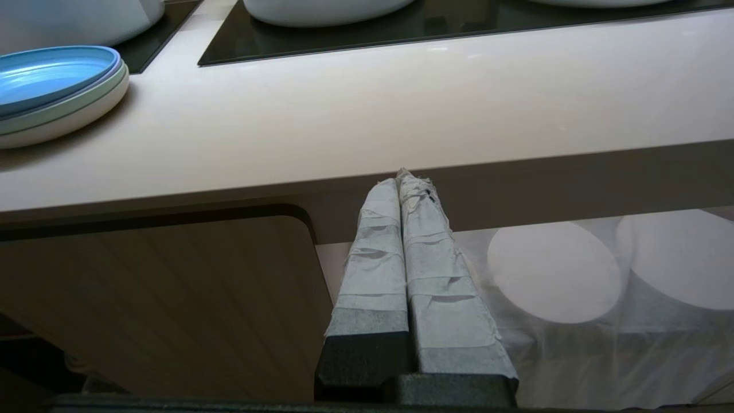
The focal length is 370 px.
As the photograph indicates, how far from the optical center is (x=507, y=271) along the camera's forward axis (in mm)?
690

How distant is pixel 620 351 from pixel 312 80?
698 millimetres

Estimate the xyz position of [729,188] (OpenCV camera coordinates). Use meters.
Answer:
(0.340, -0.019, 0.342)

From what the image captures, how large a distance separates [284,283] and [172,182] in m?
0.154

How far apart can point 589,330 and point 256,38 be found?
724 millimetres

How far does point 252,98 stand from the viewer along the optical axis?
0.408 metres

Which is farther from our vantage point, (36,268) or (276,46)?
(276,46)

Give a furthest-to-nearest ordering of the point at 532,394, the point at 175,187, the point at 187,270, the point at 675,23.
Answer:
the point at 532,394 → the point at 675,23 → the point at 187,270 → the point at 175,187

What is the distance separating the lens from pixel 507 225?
367 millimetres

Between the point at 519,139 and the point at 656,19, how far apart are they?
0.357m

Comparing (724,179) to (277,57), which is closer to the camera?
(724,179)

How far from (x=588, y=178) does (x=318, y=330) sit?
35.4 centimetres

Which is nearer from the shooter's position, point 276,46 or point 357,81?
point 357,81

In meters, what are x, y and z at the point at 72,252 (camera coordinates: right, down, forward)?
(-0.284, 0.042, 0.341)

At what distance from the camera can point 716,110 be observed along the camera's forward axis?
1.097 ft

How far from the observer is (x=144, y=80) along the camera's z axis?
477mm

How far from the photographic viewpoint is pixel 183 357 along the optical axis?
0.499 m

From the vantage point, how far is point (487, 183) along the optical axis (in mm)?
319

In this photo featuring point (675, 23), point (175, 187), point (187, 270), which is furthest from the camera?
point (675, 23)

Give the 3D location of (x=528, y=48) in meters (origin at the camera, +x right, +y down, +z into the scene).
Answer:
(0.196, -0.198, 0.449)

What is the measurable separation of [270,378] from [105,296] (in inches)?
10.76

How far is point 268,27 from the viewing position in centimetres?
57.5

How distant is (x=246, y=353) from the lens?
0.499m
